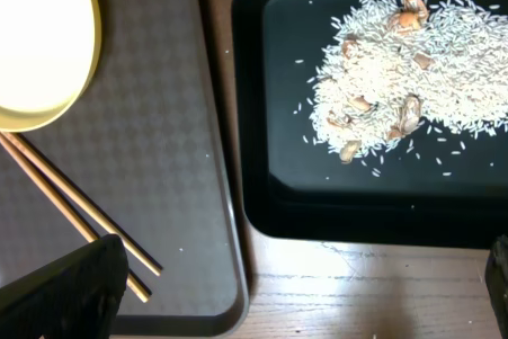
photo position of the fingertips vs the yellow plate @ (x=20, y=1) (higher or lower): Lower.
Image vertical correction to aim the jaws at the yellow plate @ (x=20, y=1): Up.
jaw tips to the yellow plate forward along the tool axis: 247 mm.
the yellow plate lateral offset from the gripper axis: 237 mm left.
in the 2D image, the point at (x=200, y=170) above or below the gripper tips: Above.
